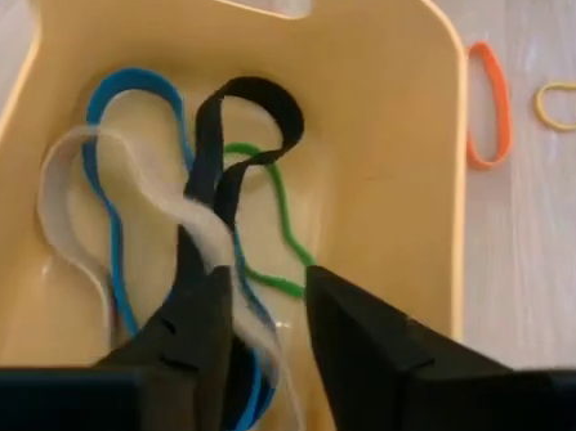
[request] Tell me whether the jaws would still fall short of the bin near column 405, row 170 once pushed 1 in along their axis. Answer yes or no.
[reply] yes
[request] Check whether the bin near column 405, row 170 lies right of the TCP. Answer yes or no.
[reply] yes
